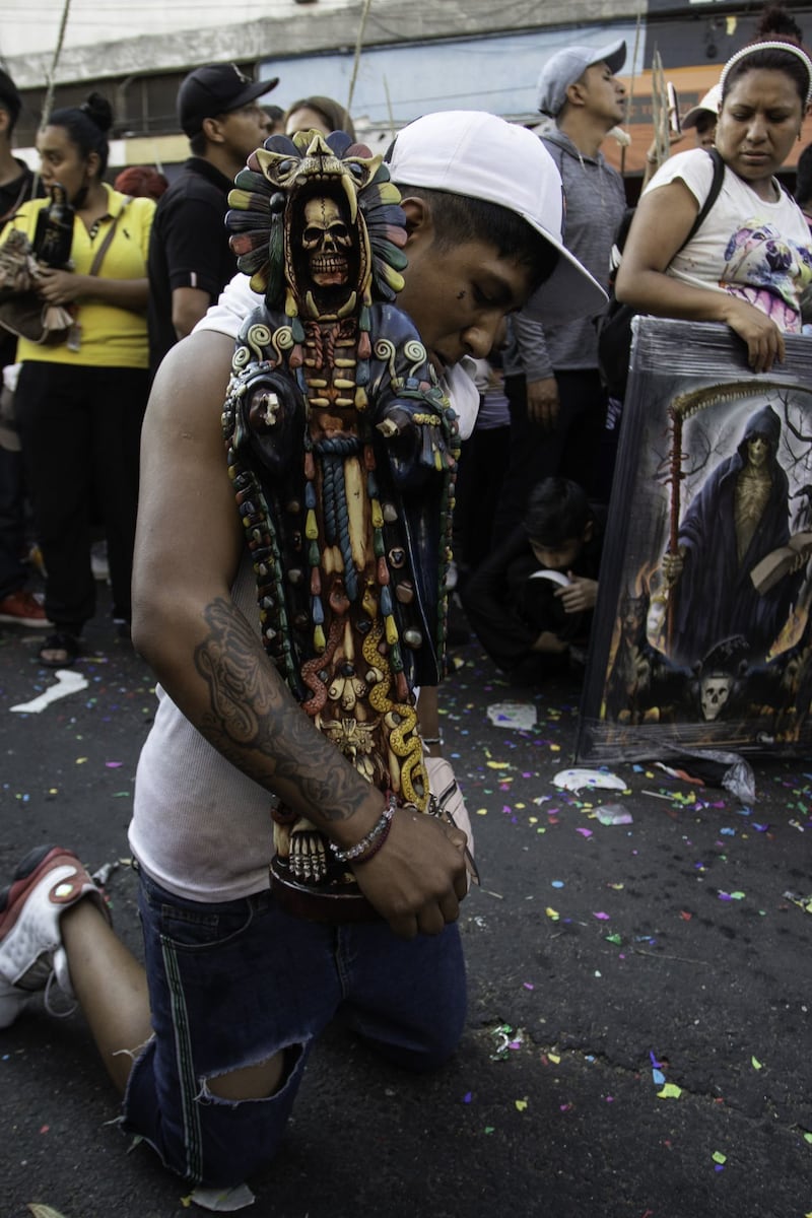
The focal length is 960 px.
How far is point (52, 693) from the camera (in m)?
3.818
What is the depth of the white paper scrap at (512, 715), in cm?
361.3
